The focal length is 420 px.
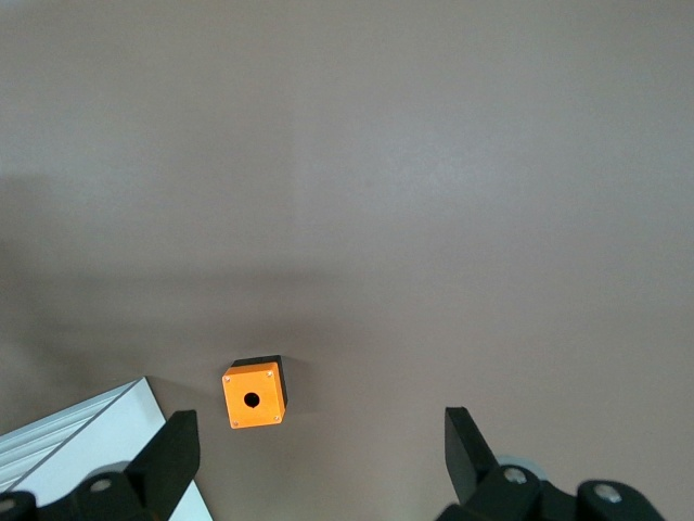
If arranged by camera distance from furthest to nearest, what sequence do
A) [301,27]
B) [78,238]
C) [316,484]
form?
[316,484], [78,238], [301,27]

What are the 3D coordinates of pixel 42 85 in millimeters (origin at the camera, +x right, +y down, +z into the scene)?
(-435, -251, 590)

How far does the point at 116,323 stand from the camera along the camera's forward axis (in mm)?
634

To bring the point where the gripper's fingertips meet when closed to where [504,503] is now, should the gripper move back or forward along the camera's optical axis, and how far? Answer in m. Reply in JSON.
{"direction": "back", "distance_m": 0.070}

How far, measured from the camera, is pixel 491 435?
0.648m

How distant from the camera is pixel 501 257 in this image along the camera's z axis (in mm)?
612

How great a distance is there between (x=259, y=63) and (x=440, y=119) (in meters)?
0.265

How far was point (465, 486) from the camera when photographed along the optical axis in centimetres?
12.1

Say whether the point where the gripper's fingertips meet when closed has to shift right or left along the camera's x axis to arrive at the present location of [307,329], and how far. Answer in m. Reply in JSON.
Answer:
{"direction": "left", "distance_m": 0.052}

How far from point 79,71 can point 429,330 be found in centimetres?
62.5

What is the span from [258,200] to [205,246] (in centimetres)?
10.5

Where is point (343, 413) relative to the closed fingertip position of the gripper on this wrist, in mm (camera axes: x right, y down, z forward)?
(1, 173, 483)

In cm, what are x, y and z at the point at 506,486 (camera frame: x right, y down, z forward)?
(3.8, 5.4, 10.0)

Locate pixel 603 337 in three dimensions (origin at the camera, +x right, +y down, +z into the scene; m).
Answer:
(0.381, 0.112, 0.625)

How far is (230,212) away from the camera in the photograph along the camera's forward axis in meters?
0.610

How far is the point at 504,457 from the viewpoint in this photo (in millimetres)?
653

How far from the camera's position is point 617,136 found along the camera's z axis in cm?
58.7

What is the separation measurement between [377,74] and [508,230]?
0.288 metres

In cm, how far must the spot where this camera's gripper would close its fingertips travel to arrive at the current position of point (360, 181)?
47.1

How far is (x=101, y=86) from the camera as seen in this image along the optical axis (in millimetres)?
589

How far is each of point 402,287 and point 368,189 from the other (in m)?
0.151

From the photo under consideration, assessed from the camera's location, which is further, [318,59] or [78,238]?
[78,238]

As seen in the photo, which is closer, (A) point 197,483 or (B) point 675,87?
(B) point 675,87

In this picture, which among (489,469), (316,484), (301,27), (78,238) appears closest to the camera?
(489,469)

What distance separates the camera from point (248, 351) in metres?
0.636

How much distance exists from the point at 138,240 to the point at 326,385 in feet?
1.167

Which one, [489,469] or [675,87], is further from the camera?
[675,87]
